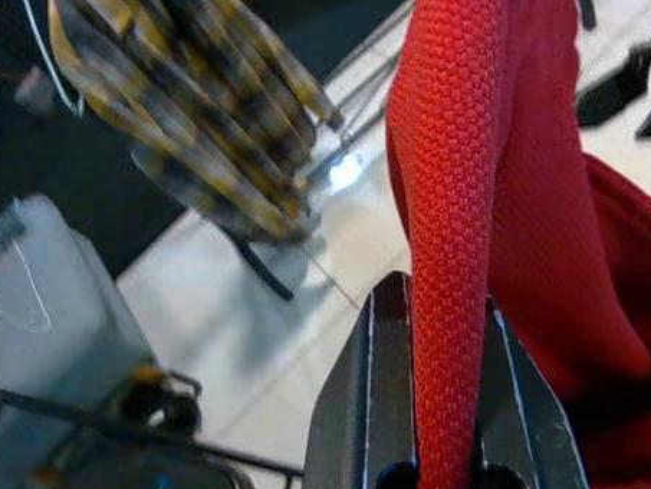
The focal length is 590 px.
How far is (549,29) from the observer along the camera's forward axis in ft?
0.311

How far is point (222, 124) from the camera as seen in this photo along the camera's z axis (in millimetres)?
1162

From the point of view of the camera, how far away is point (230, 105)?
129.1 centimetres

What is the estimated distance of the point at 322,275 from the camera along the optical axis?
1372 millimetres

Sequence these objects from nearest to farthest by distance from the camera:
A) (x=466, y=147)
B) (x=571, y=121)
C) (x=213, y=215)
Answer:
(x=466, y=147), (x=571, y=121), (x=213, y=215)

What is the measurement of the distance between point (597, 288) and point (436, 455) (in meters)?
0.070

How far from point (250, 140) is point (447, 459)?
3.975ft

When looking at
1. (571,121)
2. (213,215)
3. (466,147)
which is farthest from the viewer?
(213,215)

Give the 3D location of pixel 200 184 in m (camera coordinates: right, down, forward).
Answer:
(-0.228, -0.111, 1.078)

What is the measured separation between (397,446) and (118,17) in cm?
102.3

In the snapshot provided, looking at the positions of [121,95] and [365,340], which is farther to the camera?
[121,95]

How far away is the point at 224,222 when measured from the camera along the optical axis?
115.7 centimetres

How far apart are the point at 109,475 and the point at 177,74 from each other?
0.676 metres

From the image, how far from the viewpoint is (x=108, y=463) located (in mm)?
934

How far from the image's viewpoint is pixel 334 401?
0.072 meters

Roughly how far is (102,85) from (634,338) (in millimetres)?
963

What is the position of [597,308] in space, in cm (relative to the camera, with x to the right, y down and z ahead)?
(5.8, 1.4, 11.9)

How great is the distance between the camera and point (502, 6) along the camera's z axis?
0.064m

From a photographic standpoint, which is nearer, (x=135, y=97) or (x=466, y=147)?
(x=466, y=147)

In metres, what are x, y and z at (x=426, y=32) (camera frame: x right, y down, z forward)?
(0.012, -0.025, 0.066)

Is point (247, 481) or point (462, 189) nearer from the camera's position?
point (462, 189)

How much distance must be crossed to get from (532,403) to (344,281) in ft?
4.163

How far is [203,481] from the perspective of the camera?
85.4 cm
